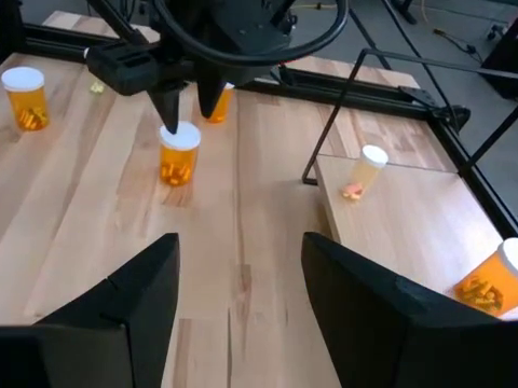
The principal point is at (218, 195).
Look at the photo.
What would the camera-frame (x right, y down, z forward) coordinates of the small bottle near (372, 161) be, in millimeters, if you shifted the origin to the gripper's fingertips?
(142, -48, 233)
